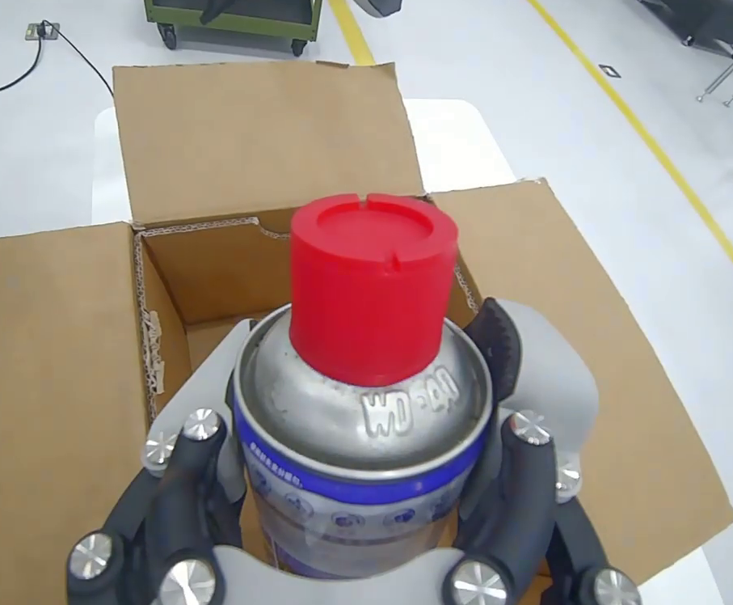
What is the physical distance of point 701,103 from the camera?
2597mm

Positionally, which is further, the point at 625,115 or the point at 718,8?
the point at 718,8

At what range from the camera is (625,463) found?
246mm

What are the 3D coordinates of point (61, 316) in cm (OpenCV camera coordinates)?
(-18.4, 0.8, 21.9)

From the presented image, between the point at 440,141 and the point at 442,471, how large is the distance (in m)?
0.625

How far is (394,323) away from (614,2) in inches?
175.94

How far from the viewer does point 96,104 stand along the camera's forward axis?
1262 mm

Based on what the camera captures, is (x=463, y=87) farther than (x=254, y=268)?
Yes

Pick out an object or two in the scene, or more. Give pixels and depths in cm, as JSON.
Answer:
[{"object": "box", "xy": [32, 367], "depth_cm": 20.2}, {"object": "green cart", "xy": [275, 24], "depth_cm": 151.5}, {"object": "can", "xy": [364, 432], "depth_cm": 7.7}]

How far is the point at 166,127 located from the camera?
0.282 m

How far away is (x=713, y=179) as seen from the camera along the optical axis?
2.139m

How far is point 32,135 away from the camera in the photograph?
3.743ft

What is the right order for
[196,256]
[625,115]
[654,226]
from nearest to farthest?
[196,256] < [654,226] < [625,115]

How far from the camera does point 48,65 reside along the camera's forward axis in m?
1.300

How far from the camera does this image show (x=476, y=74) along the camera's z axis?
2.019 metres

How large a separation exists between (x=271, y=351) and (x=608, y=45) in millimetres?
3582

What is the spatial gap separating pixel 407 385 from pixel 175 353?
0.278 metres

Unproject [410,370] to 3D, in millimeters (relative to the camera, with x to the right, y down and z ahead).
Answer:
(9, 15, 83)
